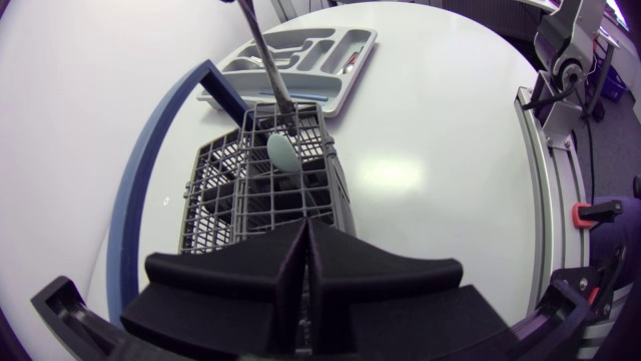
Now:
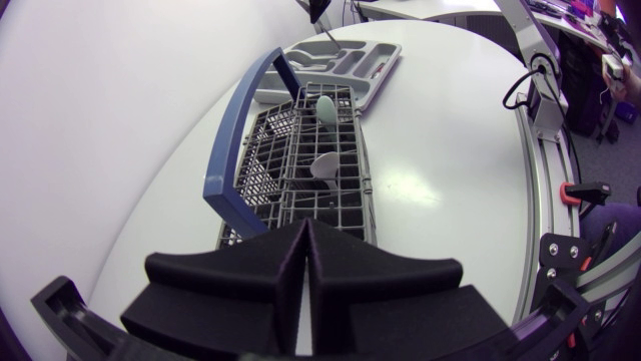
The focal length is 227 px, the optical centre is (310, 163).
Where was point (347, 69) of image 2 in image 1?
[313, 63]
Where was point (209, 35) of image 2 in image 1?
[162, 37]
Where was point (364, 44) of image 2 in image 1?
[332, 32]
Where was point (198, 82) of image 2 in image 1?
[154, 90]
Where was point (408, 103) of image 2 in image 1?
[389, 102]
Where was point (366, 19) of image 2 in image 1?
[334, 3]
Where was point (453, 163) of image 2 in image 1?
[450, 181]
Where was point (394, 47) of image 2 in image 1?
[368, 33]
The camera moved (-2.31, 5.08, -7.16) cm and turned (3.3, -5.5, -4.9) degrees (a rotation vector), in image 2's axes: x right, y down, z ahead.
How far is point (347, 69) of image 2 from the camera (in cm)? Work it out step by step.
Same point in image 1: (313, 63)
Lens distortion: too large to triangulate
Estimated depth ≈ 53.5 cm
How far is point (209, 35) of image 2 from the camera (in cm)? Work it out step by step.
Same point in image 1: (162, 37)
Lens distortion: too large to triangulate
Estimated depth ≈ 68.7 cm
